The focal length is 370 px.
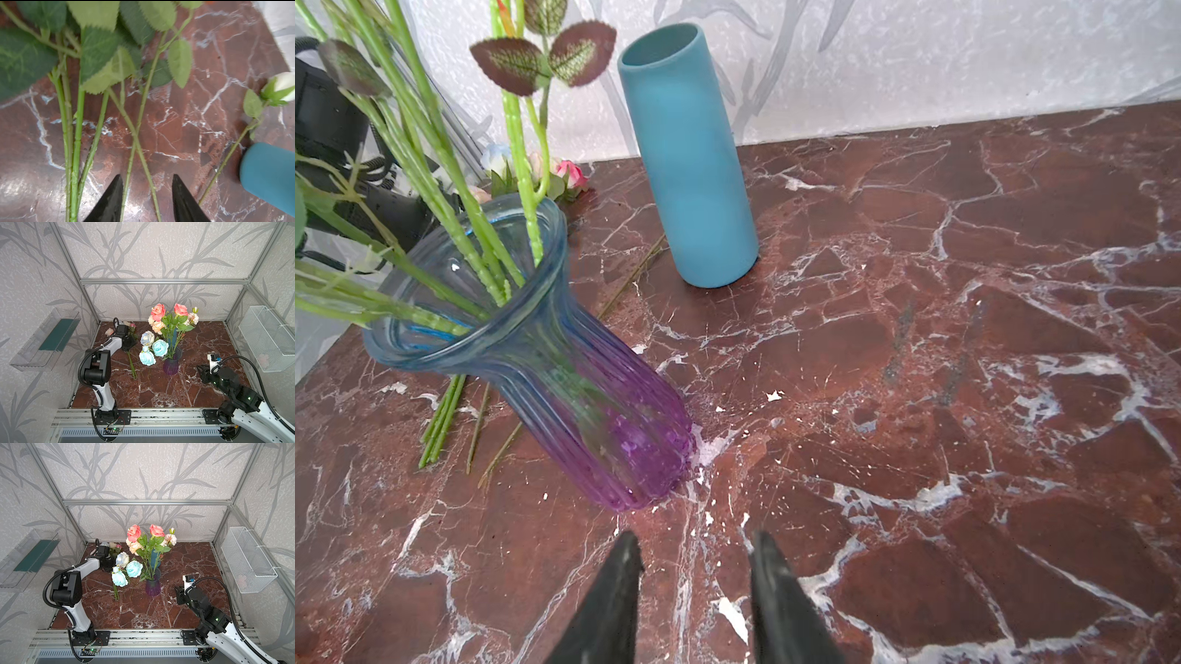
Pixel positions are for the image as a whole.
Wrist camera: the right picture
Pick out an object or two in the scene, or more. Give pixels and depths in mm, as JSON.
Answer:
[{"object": "teal cylinder", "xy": [689, 161], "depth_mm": 315}]

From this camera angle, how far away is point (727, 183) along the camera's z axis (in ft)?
1.144

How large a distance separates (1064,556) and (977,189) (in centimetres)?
33.7

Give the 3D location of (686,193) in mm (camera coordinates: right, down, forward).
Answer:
(-49, -118, 337)

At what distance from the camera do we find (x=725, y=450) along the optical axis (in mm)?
321

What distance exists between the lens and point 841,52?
0.519 meters

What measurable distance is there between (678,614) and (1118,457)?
1.015 feet

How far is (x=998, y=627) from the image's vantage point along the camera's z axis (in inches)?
9.34

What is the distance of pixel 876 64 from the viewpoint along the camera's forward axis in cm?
52.2

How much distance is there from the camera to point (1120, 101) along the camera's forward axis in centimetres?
48.1

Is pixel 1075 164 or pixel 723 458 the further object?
pixel 1075 164

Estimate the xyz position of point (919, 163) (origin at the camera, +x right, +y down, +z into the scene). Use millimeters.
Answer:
(214, -192, 489)

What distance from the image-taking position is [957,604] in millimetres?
245

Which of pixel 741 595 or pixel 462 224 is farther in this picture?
pixel 741 595

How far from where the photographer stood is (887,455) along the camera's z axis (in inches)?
11.80

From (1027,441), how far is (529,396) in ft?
1.088

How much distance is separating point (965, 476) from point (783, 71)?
52.4cm

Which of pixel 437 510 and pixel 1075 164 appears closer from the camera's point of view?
pixel 437 510
